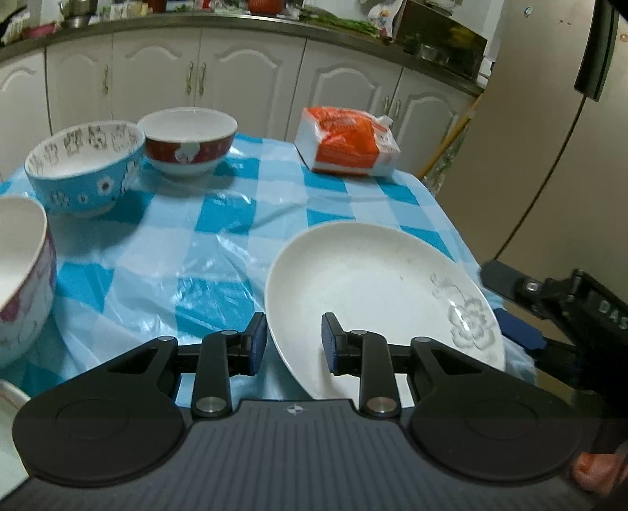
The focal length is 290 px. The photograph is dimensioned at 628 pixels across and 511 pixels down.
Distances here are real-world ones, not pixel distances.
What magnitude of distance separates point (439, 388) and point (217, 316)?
0.135m

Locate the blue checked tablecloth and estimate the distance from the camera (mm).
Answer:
(204,220), 231 mm

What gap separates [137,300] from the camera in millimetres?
160

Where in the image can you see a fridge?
[550,138]

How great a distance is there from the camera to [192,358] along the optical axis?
3.52 inches

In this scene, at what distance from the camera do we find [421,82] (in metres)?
0.931

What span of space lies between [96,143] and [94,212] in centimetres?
8.4

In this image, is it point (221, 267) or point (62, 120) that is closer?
point (221, 267)

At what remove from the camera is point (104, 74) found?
30.98 inches

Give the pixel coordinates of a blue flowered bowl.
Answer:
(84, 169)

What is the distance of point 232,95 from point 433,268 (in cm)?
98.5

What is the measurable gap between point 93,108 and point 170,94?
1.192 feet

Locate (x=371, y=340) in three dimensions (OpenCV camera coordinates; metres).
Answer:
(0.025, 0.031, 0.096)

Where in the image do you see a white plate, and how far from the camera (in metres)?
(377, 291), 0.203 metres

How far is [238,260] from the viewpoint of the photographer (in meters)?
0.206

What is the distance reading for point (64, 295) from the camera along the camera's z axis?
0.468 feet

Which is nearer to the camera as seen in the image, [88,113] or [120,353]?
[120,353]

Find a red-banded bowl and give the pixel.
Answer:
[188, 140]

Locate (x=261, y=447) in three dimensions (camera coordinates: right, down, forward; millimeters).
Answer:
(-7, 38, 47)

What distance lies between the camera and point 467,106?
3.249ft

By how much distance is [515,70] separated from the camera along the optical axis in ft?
1.631

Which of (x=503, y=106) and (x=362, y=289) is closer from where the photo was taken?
(x=362, y=289)

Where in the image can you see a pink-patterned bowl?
(22,271)
